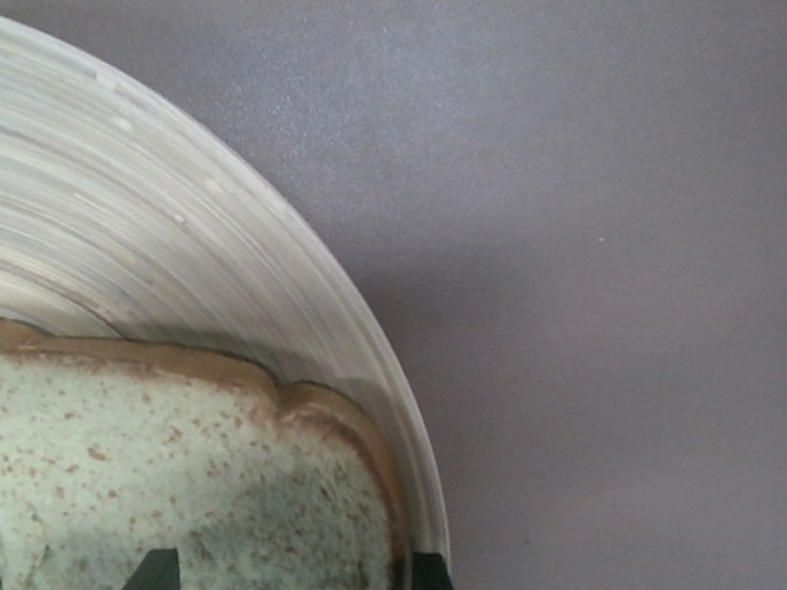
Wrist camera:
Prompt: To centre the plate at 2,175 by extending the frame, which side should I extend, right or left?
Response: left

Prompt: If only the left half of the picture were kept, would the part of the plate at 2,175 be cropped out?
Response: no

